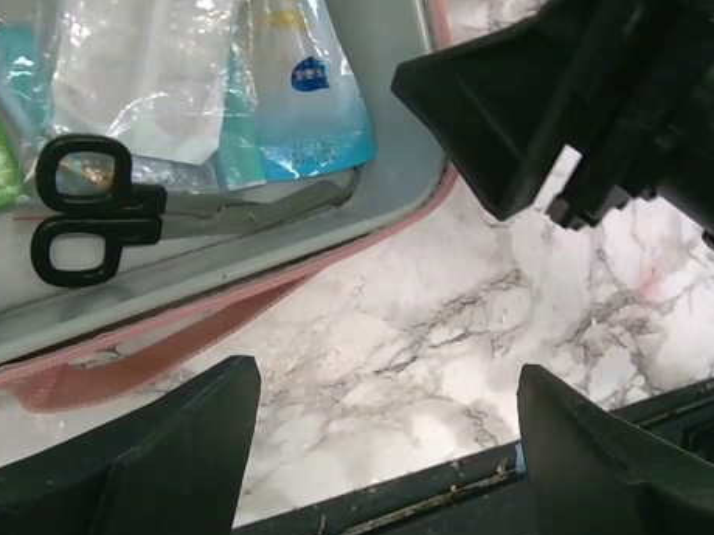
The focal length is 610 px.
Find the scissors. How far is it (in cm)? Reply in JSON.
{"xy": [121, 211], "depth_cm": 23.8}
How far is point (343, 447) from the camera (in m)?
0.340
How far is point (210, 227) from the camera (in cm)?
26.9
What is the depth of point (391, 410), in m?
0.356
